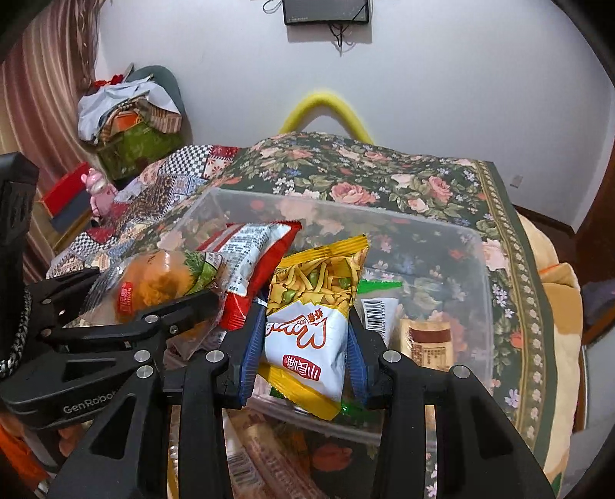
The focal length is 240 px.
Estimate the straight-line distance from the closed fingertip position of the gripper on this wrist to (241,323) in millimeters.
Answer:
38

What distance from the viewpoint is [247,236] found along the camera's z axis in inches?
7.16

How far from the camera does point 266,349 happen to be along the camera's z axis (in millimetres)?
99

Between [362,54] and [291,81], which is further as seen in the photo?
[291,81]

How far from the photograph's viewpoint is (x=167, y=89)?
38.91 inches

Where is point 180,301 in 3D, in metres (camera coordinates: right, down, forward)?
(-0.063, 0.025, 0.113)

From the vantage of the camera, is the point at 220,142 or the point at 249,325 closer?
the point at 249,325

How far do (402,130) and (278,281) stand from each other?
1274 mm

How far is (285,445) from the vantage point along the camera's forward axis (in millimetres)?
121

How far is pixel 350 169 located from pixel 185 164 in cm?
61.7

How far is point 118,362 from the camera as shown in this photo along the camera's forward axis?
6.1cm

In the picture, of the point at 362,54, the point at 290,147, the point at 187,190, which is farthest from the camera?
the point at 362,54

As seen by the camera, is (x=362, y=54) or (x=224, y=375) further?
(x=362, y=54)

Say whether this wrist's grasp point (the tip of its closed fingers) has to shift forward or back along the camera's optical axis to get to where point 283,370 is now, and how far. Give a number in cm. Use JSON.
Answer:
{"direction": "back", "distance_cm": 3.5}

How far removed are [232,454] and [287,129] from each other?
136.4 centimetres

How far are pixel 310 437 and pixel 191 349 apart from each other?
0.104 meters

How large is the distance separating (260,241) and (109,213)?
2.872 feet

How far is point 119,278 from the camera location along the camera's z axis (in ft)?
0.379

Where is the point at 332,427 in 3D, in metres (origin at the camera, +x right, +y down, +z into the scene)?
(0.015, 0.082, 0.091)

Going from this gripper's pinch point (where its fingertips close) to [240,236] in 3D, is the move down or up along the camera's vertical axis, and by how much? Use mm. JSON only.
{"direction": "up", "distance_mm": 51}

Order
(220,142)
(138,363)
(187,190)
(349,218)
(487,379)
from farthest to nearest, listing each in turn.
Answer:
1. (220,142)
2. (187,190)
3. (349,218)
4. (487,379)
5. (138,363)

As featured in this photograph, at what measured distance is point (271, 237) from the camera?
0.619 feet

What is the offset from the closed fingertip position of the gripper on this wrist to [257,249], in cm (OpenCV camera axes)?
(-3.2, -4.0, 4.1)

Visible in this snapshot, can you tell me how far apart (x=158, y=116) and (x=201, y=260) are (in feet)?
4.635

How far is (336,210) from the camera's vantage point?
18.6 centimetres

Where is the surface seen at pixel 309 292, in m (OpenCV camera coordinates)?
(0.004, 0.017, 0.109)

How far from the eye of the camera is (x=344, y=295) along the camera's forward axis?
0.339 feet
